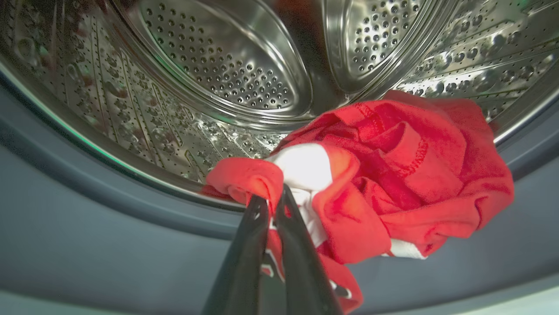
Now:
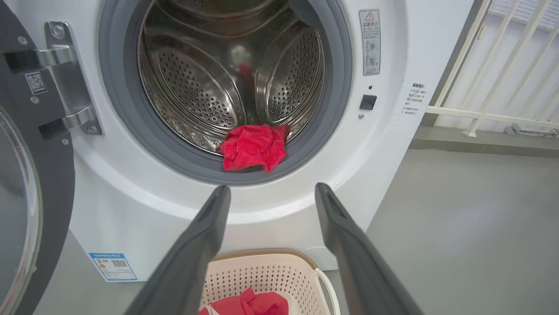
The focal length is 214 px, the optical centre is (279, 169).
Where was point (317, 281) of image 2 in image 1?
out of view
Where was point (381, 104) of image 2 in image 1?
out of view
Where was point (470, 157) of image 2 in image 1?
out of view
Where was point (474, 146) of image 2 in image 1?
out of view
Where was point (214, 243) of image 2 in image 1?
on the gripper
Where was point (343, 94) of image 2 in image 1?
out of view
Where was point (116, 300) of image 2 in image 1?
out of view
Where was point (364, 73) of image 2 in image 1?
out of view
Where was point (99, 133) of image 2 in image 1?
out of view
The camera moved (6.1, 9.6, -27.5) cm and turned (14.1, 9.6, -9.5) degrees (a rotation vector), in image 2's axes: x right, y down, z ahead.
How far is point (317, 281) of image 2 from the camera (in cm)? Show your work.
Same point in image 1: out of view, so can't triangulate
Depth ≈ 43.5 cm
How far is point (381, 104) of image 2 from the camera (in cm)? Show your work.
Same point in image 1: out of view, so can't triangulate
Depth ≈ 33.4 cm
